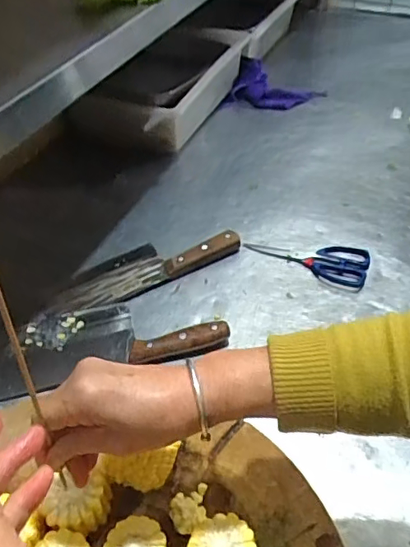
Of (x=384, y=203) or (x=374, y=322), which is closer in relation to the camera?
(x=374, y=322)

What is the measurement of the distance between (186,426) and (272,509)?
0.153m

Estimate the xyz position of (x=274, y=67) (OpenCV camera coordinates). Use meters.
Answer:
(0.153, -0.452, 1.151)

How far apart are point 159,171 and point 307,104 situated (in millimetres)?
370

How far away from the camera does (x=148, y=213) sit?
2.724 feet

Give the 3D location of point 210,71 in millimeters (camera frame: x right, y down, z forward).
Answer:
(11, -392, 1022)

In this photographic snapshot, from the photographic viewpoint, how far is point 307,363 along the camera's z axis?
0.340 meters

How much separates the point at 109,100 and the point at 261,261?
14.90 inches

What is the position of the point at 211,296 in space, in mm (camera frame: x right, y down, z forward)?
(9, 33, 717)

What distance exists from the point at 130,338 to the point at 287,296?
0.734 feet

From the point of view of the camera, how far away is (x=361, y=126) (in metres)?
1.022

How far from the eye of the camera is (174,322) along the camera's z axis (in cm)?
68.7

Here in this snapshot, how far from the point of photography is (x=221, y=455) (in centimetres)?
46.5

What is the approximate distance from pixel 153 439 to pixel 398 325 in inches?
7.08

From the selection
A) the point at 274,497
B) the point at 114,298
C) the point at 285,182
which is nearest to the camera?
the point at 274,497

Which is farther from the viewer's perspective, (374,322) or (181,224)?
(181,224)

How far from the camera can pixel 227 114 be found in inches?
40.99

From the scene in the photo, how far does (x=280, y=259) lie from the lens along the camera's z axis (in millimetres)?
766

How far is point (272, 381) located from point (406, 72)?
112.6cm

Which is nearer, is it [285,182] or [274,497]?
[274,497]

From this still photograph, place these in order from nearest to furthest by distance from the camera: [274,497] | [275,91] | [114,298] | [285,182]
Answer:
[274,497] → [114,298] → [285,182] → [275,91]

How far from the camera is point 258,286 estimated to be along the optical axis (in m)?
0.733

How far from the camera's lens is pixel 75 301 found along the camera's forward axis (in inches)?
27.83
